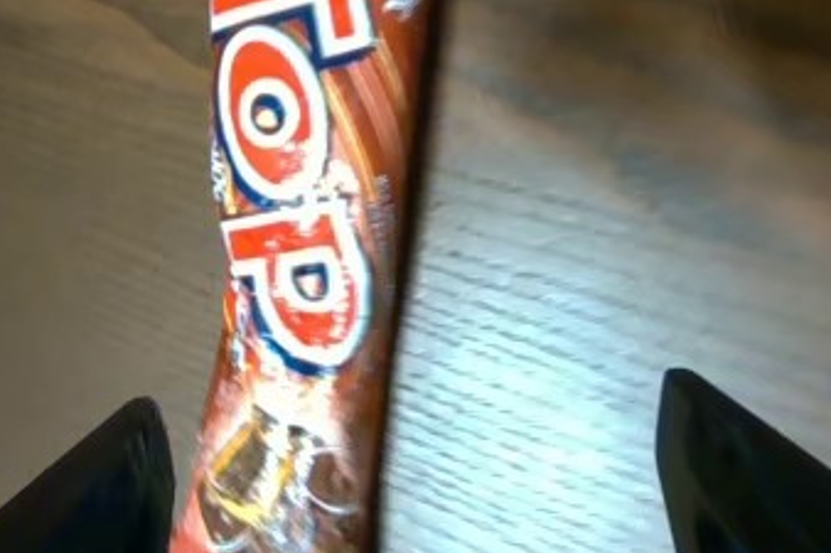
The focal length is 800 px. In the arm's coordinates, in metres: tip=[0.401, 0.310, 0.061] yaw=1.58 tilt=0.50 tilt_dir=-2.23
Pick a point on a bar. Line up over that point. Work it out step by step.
Bar: pixel (293, 215)
Spot straight below the gripper: (524, 306)
Gap right in the image ≈ -0.037 m
Gap up in the image ≈ 0.018 m
Image right, in the arm's axes = (cos(yaw), sin(yaw)) = (cos(1.58), sin(1.58)) = (-0.009, 1.000)
Image up, in the arm's axes = (-sin(yaw), cos(yaw)) = (-1.000, -0.009)
Move = gap right × image right + gap up × image up = -0.037 × (-0.009, 1.000) + 0.018 × (-1.000, -0.009) = (-0.018, -0.037) m
Goal = tip + move = (0.401, 0.310) + (-0.018, -0.037) = (0.383, 0.273) m
Distance to move = √((-0.018)² + (-0.037)²) = 0.041 m
Lined up before moving (within 0.02 m)? 0.041 ≥ 0.02, so no
